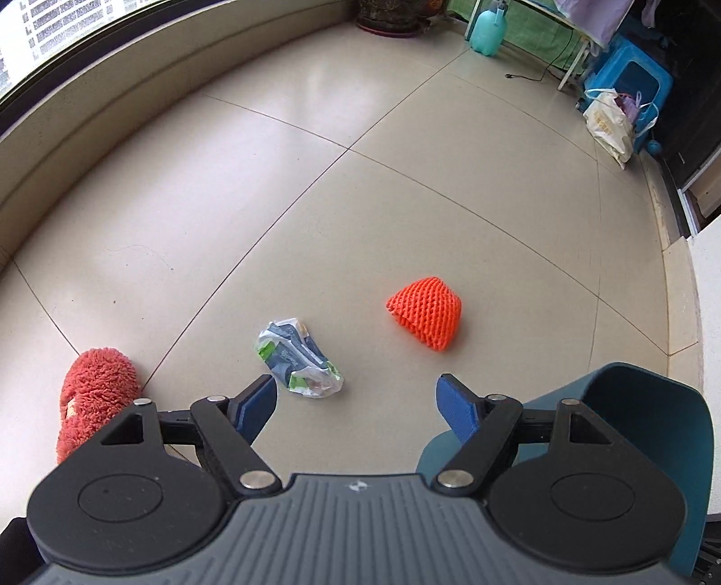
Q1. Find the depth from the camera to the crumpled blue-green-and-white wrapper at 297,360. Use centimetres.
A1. 39.0 centimetres.

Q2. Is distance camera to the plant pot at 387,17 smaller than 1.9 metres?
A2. Yes.

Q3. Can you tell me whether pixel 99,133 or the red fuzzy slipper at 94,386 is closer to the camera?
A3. The red fuzzy slipper at 94,386 sits closer.

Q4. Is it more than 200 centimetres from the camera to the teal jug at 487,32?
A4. No.

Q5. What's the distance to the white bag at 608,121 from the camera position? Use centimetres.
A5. Close to 80.0 centimetres.

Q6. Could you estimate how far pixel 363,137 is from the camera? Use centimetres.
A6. About 64.6 centimetres from the camera.

